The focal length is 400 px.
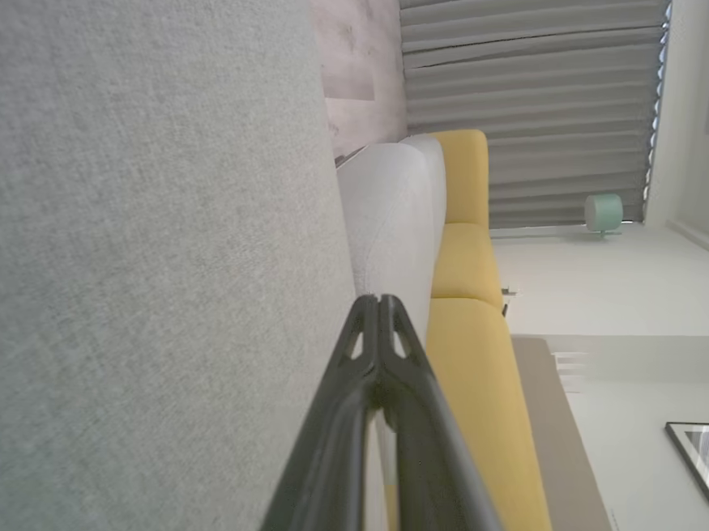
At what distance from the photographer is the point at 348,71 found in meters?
1.692

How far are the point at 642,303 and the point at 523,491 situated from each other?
5.631ft

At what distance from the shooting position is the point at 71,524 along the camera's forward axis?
0.109 m

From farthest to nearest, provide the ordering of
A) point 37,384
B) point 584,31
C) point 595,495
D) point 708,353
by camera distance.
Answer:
point 584,31 > point 708,353 > point 595,495 > point 37,384

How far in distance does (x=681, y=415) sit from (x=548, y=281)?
1026 millimetres

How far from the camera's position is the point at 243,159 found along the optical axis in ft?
0.655

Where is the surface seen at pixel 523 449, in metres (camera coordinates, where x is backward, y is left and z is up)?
(-0.956, -0.424, -0.465)

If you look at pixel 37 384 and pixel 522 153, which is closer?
pixel 37 384

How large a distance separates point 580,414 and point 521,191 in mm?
2198

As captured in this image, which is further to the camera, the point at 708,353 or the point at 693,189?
the point at 693,189

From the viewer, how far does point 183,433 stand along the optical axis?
151 mm

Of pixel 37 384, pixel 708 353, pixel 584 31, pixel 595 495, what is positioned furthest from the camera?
pixel 584 31

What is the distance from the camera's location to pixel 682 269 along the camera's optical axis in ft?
7.766

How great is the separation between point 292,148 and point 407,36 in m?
3.455

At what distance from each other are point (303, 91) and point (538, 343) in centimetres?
188.4

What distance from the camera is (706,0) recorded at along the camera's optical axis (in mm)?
2578

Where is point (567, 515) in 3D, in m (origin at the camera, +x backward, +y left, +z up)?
(-1.046, -0.600, -0.706)

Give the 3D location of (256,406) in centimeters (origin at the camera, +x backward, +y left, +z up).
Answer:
(-19.8, 4.9, -7.1)

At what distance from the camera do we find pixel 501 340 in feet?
4.682

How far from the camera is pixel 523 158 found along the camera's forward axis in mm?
3313

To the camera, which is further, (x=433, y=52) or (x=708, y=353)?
(x=433, y=52)

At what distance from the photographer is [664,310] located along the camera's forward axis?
6.398 ft

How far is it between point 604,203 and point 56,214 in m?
3.371
